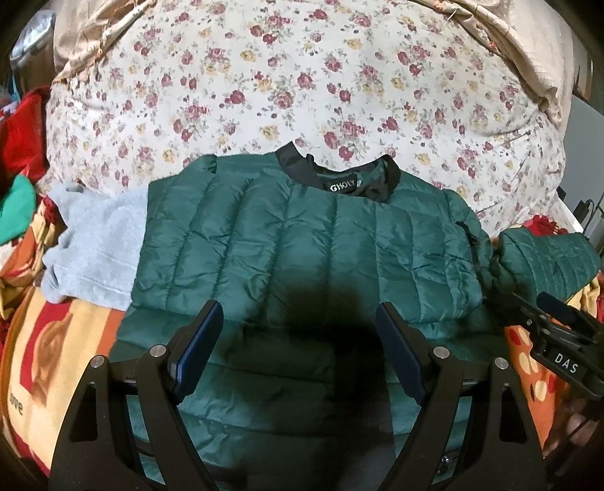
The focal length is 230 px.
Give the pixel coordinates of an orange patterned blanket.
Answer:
(49, 348)

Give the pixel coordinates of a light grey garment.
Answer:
(94, 246)

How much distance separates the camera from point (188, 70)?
280 millimetres

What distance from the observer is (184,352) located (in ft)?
0.232

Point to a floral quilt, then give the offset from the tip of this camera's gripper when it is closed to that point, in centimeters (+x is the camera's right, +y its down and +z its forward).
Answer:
(302,83), offset (0.5, -28.9, 16.6)

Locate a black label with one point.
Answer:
(342, 188)

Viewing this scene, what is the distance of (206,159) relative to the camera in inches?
10.62

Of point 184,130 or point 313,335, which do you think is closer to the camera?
point 313,335

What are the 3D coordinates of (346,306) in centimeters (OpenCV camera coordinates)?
(4.0, 5.0, 19.1)

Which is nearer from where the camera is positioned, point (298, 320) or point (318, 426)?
point (318, 426)

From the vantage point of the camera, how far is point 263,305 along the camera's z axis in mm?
194

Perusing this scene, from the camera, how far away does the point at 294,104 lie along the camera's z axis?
30.9 cm

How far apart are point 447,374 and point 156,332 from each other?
21.3cm

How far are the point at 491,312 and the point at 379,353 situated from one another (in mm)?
174

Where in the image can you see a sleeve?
(547, 261)

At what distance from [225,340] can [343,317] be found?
0.102 metres

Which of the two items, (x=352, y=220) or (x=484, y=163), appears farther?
(x=484, y=163)

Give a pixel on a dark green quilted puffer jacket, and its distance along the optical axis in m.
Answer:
(302, 246), 0.216 m

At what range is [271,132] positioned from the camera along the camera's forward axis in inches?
12.54

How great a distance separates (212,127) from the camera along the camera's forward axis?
1.028ft

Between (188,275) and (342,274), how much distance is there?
14.1 cm

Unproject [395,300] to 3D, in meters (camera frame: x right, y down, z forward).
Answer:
(0.089, 0.049, 0.198)

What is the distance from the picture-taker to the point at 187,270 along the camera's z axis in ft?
0.653
